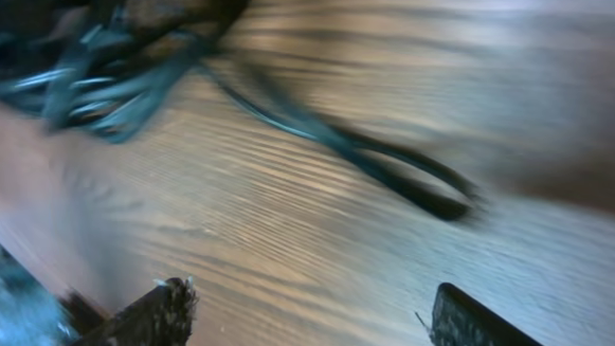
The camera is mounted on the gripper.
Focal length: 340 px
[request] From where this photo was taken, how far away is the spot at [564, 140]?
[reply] 10.0 cm
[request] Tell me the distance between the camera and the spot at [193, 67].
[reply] 19.3 cm
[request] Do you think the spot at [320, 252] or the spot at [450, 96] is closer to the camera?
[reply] The spot at [450, 96]
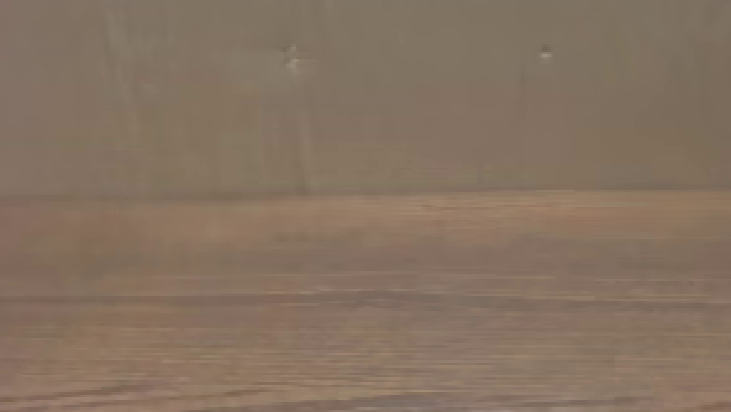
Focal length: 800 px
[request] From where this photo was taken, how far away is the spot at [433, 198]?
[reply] 63.6 cm
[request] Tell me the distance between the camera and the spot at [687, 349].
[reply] 42.1 cm
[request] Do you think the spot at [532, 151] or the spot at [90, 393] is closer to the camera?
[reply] The spot at [90, 393]
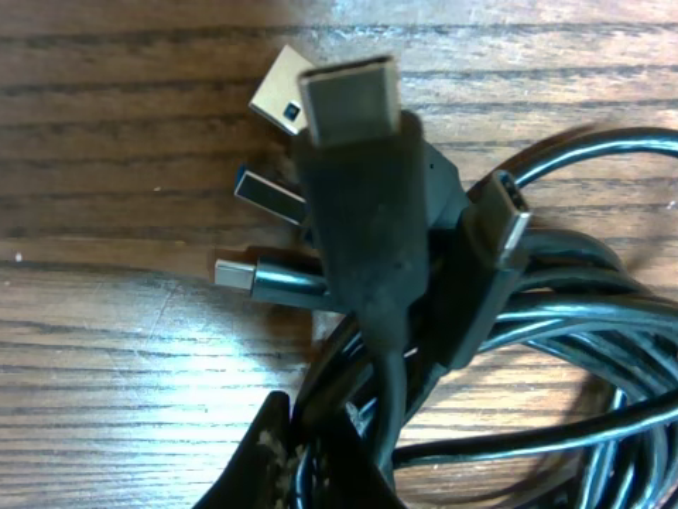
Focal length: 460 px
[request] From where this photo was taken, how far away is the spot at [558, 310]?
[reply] 8.9 cm
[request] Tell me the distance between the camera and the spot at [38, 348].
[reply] 9.0 cm
